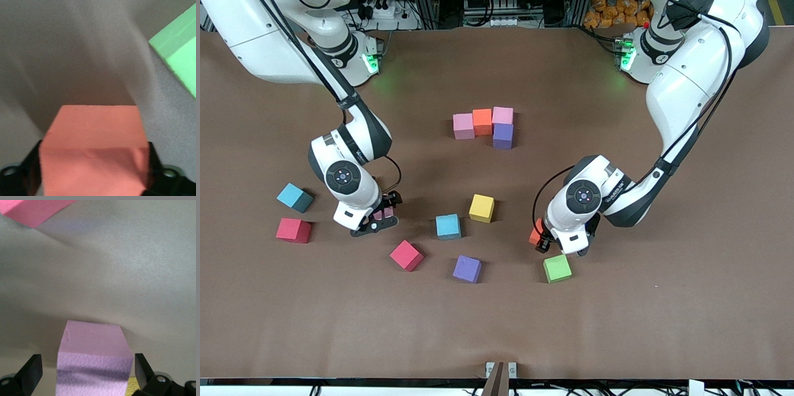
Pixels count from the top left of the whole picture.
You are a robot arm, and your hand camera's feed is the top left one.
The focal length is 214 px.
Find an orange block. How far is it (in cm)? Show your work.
Pixel: (94, 146)
Opposite edges: (39, 155), (149, 155)
Size in the image = 149 - 39 = 110 px
Real size ~ 6.0 cm
Depth = focal length * real size / size in the image = 214 * 6.0 / 110 = 11.7 cm
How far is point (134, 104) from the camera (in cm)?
17.6
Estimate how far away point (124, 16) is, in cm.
15.8
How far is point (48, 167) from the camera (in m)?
0.115
